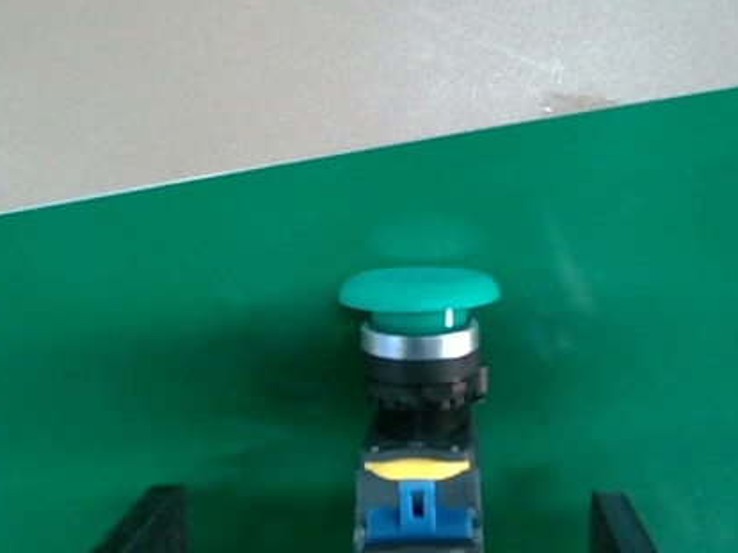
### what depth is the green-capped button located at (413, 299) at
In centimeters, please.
Roughly 16.6cm

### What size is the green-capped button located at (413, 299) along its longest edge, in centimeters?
Roughly 3.9cm

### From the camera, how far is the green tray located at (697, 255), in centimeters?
Roughly 18.0cm

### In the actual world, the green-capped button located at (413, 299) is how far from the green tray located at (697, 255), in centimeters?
Roughly 7.6cm

